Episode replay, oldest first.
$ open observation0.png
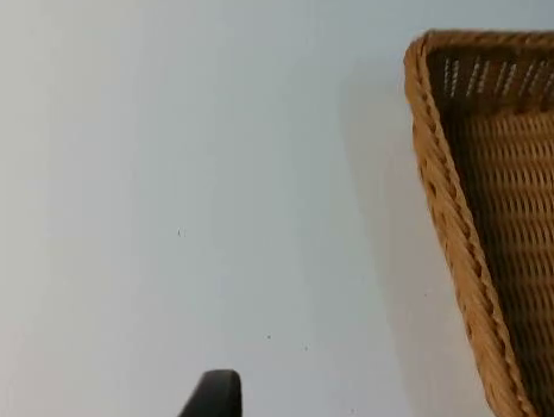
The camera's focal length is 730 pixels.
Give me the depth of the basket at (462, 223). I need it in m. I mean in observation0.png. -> 0.421m
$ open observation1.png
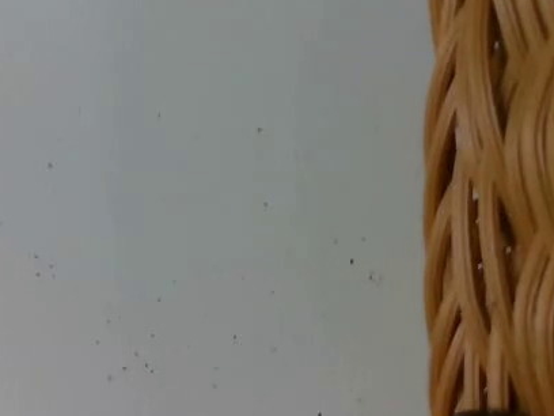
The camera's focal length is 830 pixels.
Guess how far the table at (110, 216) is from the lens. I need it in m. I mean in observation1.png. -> 0.174m
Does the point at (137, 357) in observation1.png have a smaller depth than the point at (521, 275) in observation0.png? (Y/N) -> Y
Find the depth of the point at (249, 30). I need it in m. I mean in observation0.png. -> 0.551m
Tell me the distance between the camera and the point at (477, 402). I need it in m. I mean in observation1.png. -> 0.122m
